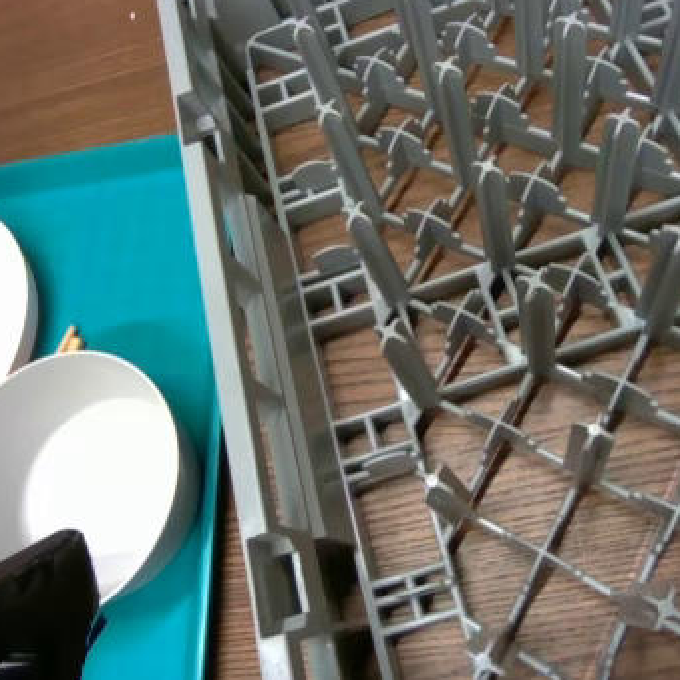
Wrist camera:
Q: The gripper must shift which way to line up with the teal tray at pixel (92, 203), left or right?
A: left
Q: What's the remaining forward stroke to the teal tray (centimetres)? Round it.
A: 32
